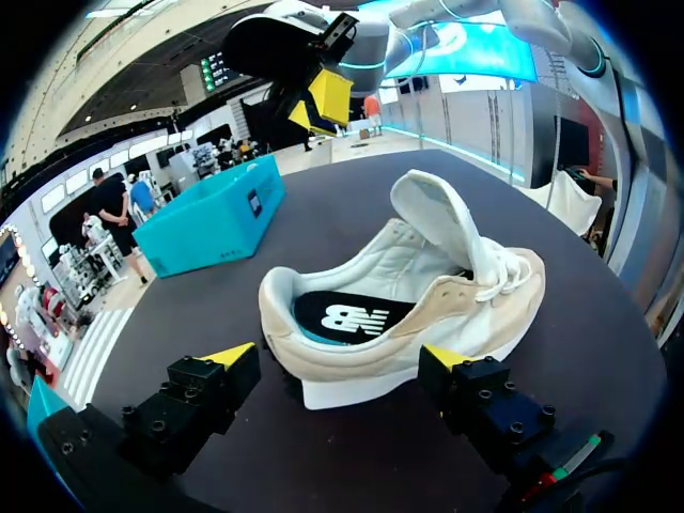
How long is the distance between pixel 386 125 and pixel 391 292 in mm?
7804

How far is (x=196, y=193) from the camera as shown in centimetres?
62.2

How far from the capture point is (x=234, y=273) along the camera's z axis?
382mm

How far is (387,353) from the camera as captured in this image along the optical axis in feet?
0.412

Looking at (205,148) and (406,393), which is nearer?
(406,393)

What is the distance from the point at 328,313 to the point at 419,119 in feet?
19.674

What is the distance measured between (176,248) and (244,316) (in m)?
0.259

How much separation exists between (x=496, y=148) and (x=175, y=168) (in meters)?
8.256

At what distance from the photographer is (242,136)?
6.325 metres

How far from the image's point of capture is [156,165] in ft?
15.627

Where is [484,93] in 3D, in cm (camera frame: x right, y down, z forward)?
(234.2, -272.3, 230.5)

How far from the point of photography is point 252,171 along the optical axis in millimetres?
455

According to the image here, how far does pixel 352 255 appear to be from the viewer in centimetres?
34.8

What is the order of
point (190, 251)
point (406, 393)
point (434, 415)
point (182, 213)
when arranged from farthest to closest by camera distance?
1. point (190, 251)
2. point (182, 213)
3. point (406, 393)
4. point (434, 415)

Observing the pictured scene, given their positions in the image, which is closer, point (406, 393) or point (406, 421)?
point (406, 421)

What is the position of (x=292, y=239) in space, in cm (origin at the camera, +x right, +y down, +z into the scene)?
(-9.2, -4.3, 43.2)

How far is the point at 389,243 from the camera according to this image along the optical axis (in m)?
0.181
